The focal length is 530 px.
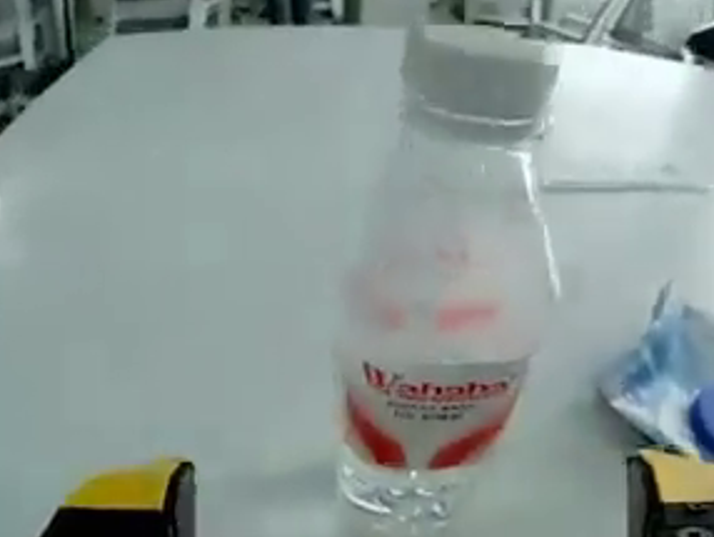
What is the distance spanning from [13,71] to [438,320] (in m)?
2.694

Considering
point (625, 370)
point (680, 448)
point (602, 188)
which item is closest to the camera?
point (680, 448)

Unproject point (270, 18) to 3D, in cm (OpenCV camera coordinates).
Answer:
(-48.0, -132.8, 259.1)

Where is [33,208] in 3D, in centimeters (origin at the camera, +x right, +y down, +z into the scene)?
(-26.2, -4.4, 36.8)

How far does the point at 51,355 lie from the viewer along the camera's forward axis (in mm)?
252

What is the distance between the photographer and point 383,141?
48.3 cm

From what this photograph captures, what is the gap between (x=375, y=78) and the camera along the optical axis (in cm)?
64.4

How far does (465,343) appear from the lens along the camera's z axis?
120mm

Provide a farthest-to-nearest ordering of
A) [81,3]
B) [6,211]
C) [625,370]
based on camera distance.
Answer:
[81,3] → [6,211] → [625,370]

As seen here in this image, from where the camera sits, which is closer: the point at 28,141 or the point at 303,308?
the point at 303,308

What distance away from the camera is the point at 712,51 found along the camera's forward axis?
0.138 metres

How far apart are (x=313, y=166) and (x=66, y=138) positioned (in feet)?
0.886

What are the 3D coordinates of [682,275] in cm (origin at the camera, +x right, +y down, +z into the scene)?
(23.7, 0.8, 33.5)

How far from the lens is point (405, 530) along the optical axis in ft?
0.605

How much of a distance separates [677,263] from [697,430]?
0.571 ft

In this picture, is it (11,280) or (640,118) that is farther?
(640,118)

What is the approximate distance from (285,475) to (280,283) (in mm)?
129

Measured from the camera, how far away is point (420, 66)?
0.098m

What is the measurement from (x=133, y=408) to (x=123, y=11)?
7.733 ft

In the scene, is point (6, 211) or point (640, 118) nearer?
point (6, 211)

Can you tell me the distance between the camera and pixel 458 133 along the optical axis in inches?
3.92

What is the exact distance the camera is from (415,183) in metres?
0.109

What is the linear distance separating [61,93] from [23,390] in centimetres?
50.8
